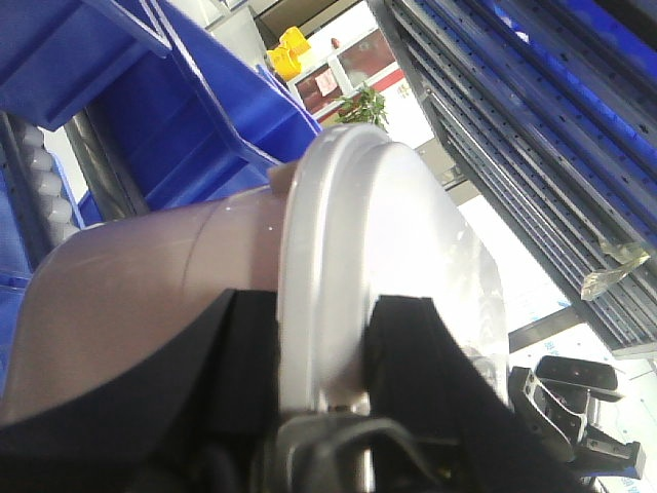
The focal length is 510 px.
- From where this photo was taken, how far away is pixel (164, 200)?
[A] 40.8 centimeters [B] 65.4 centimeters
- [B] 65.4 centimeters
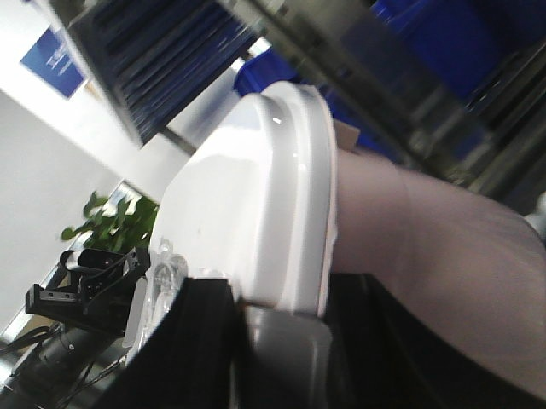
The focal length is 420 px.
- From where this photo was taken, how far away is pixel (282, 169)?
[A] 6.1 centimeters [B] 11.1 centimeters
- [B] 11.1 centimeters
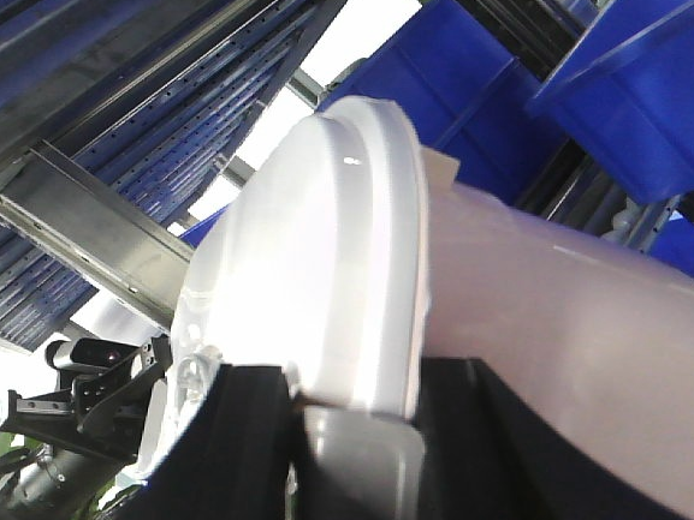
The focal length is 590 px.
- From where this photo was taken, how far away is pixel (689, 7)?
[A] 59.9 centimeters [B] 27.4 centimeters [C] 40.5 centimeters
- [C] 40.5 centimeters
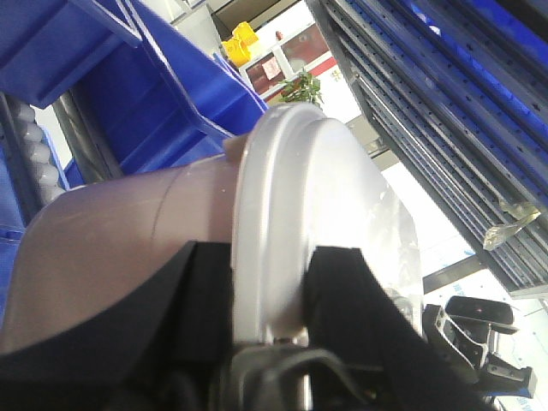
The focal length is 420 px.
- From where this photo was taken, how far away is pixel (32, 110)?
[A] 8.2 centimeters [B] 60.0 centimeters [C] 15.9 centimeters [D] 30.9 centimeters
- [B] 60.0 centimeters
